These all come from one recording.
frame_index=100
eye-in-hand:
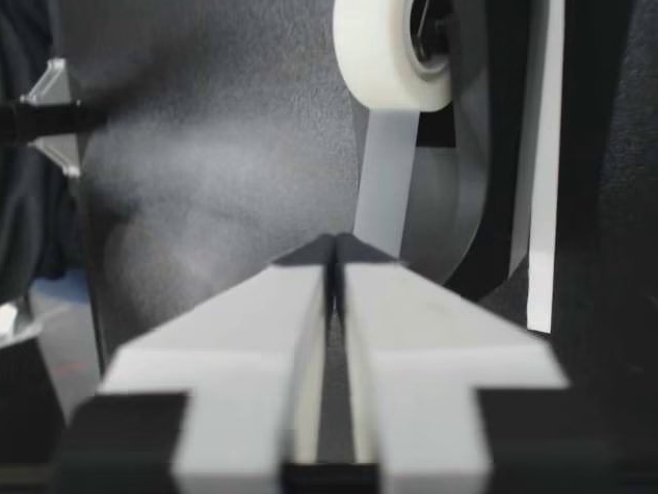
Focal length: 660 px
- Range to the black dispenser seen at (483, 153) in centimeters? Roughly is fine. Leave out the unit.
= 20
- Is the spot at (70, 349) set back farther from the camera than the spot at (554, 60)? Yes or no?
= Yes
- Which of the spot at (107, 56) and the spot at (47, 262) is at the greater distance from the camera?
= spot at (47, 262)
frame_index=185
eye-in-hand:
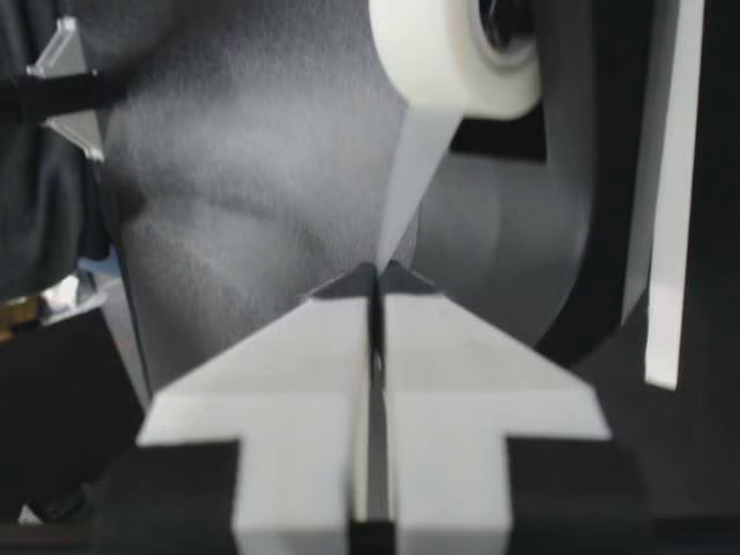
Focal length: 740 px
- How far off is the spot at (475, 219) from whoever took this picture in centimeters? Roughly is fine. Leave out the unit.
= 18
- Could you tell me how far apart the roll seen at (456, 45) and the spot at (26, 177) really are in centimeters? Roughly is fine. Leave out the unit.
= 59
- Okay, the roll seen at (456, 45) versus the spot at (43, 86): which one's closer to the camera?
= roll seen at (456, 45)
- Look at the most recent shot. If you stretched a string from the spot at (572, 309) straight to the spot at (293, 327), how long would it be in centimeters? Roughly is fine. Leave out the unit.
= 10
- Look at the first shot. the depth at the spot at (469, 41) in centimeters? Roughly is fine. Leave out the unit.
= 19
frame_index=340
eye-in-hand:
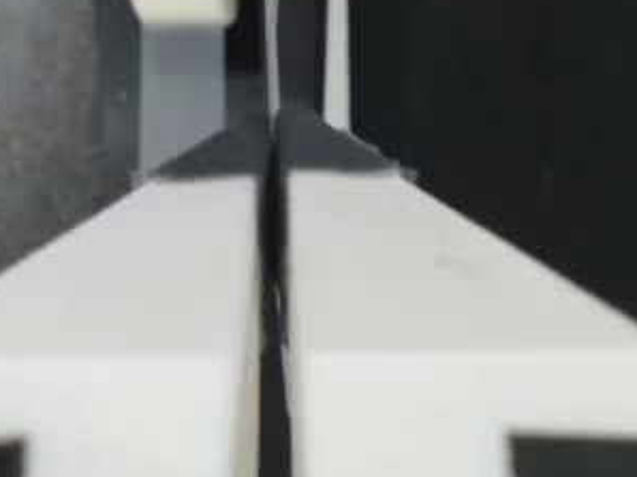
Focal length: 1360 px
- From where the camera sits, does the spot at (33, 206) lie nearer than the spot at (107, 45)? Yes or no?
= No
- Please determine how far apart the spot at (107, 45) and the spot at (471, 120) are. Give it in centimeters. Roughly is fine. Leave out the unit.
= 10
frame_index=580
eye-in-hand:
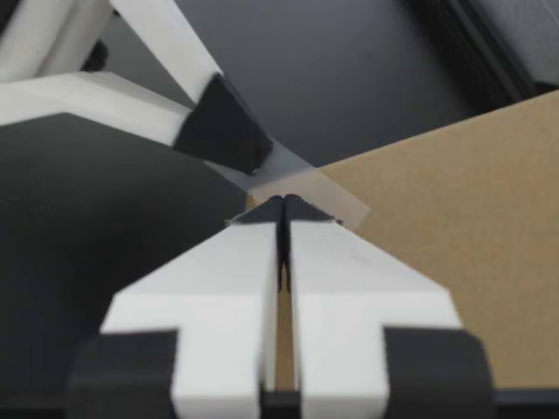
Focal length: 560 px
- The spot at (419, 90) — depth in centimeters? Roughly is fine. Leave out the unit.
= 31
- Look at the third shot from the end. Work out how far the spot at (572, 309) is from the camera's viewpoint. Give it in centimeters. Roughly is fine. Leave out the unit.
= 17
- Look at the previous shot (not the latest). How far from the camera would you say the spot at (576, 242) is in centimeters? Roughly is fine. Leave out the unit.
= 35
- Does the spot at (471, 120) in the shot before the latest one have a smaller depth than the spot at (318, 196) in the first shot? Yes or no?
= No
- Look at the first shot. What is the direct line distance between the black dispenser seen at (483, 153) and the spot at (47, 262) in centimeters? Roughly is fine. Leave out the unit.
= 63
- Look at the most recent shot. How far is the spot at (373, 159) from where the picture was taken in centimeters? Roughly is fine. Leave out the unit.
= 18
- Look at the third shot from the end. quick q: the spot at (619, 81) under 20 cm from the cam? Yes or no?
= Yes
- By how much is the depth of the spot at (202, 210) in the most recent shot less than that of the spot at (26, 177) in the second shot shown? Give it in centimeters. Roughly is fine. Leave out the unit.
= 35
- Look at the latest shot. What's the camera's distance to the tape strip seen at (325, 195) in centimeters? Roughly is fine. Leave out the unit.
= 16
